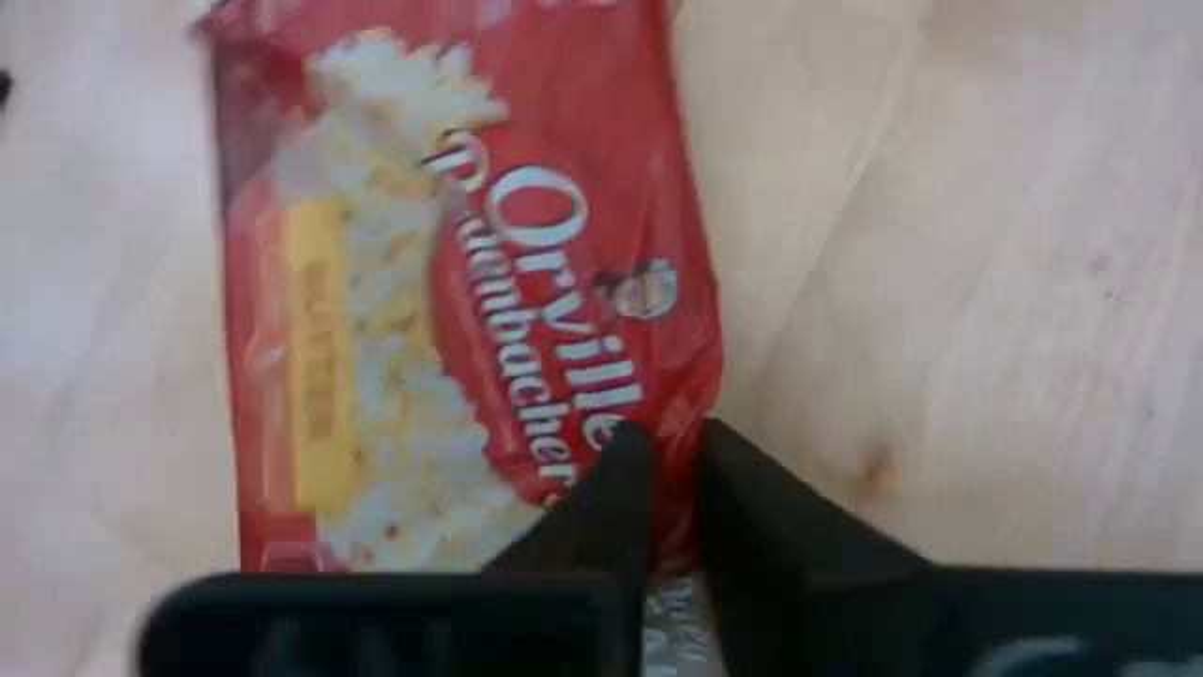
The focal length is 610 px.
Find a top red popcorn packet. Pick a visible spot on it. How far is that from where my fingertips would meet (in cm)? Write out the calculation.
Where the fingertips would meet: at (664, 445), depth ≈ 10.9 cm
Top red popcorn packet: at (474, 294), depth ≈ 9.8 cm
Ahead = object depth - fingertip depth = 9.8 - 10.9 = -1.1 cm
Right of the fingertips ≈ -3.1 cm
Down from the fingertips ≈ -2.6 cm
Straight-line distance = sqrt(ahead^2 + right^2 + down^2) = sqrt((-1.1)^2 + (-3.1)^2 + (-2.6)^2) = 4.2 cm
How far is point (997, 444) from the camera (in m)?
0.09
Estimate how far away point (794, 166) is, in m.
0.10
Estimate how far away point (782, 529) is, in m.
0.07
